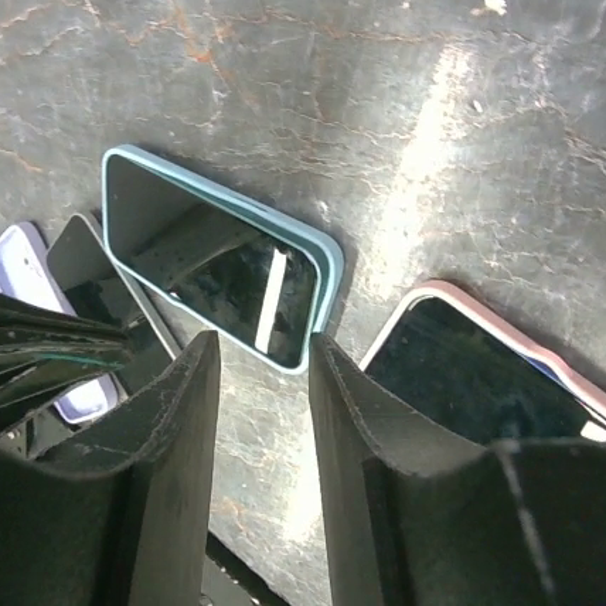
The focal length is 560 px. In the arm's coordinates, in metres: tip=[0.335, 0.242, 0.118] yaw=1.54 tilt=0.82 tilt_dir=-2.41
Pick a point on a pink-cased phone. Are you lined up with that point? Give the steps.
Pink-cased phone: pixel (442, 290)
Where the gripper would land if it went straight down: (418, 254)
Offset right in the image ≈ 0.015 m
Offset up in the image ≈ -0.010 m
Image right, in the arm's axes = (cos(yaw), sin(yaw)) = (cos(1.54), sin(1.54)) = (0.031, 1.000)
Image up, in the arm's axes = (-sin(yaw), cos(yaw)) = (-1.000, 0.031)
Move = offset right × image right + offset up × image up = 0.015 × (0.031, 1.000) + (-0.010) × (-1.000, 0.031) = (0.010, 0.015) m
New position = tip + move = (0.335, 0.242) + (0.010, 0.015) = (0.345, 0.257) m
Length of the move = √(0.010² + 0.015²) = 0.018 m
Lined up (within 0.02 m)? 0.018 < 0.02, so yes
